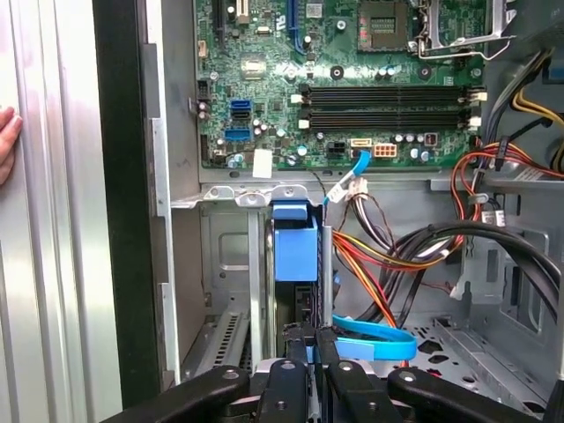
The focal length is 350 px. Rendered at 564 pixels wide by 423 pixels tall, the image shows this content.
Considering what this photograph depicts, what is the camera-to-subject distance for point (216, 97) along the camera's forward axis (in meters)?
0.300

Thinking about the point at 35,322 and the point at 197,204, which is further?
the point at 35,322

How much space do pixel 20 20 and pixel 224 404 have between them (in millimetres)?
386

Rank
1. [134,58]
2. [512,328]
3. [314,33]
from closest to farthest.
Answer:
[134,58] → [512,328] → [314,33]

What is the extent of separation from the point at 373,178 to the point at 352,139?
0.043m

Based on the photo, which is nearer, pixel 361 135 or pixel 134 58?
pixel 134 58

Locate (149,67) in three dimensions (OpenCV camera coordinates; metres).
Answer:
(-0.058, -0.065, 0.152)

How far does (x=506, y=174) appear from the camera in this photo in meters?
0.272

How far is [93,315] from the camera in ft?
1.131

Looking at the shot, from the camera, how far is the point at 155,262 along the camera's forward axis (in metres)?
0.160

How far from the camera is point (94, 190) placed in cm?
33.2

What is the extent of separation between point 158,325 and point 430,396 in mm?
119

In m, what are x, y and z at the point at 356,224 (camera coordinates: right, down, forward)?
(0.069, 0.008, 0.321)

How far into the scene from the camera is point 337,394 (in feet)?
0.321

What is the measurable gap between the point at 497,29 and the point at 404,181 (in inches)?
5.37

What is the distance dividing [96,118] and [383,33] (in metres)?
0.269

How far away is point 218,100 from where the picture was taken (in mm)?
300

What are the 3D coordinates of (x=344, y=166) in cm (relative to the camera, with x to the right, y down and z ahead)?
(5.5, -4.4, 30.8)

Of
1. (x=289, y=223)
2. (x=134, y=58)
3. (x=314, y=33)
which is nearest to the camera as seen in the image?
(x=134, y=58)

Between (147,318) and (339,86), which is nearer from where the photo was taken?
(147,318)

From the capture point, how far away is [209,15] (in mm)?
292

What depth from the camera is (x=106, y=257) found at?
13.32 inches

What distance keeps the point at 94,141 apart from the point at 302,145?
19.7cm
